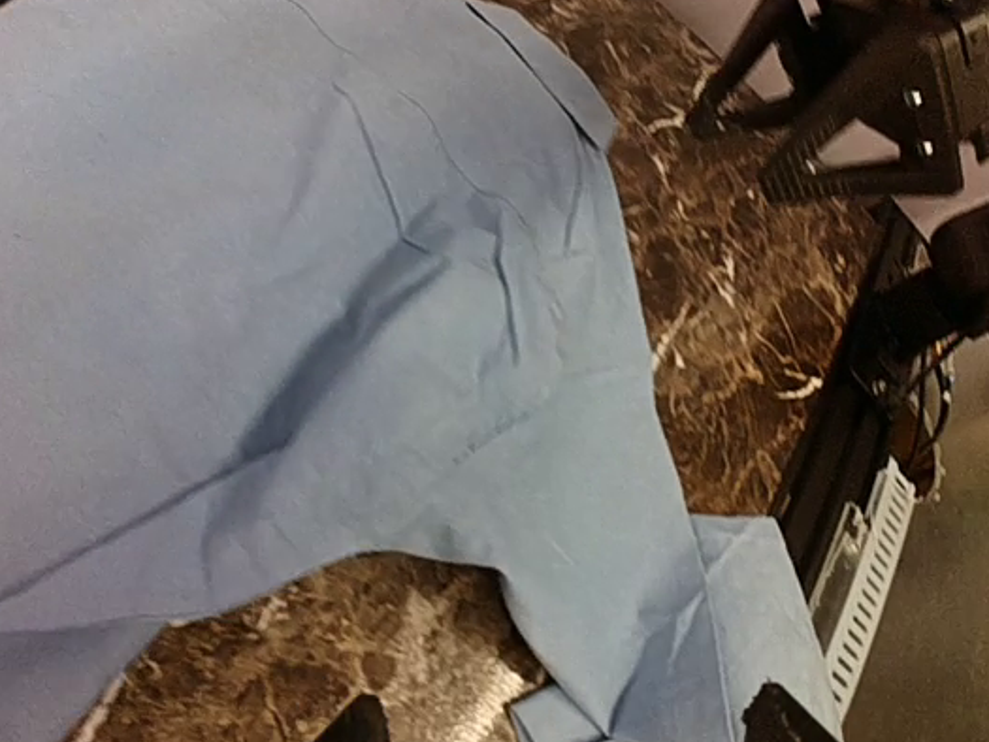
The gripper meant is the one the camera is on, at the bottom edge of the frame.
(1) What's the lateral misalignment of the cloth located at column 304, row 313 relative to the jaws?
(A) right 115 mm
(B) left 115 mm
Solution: B
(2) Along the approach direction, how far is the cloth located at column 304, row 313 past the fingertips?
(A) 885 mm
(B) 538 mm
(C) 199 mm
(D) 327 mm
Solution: C
